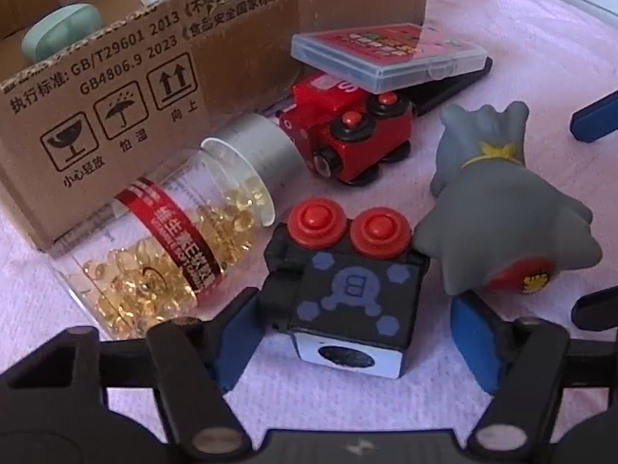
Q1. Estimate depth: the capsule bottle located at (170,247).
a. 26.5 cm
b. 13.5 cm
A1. b. 13.5 cm

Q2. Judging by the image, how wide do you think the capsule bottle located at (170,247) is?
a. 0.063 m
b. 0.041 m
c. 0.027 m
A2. b. 0.041 m

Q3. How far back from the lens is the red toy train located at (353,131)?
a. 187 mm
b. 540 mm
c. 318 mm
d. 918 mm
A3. a. 187 mm

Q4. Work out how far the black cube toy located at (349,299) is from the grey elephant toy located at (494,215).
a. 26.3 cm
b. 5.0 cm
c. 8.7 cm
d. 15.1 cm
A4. b. 5.0 cm

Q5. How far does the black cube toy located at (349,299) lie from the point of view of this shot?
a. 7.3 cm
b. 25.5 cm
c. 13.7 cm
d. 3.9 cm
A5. c. 13.7 cm

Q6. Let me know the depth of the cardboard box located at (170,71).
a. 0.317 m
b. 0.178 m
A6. b. 0.178 m

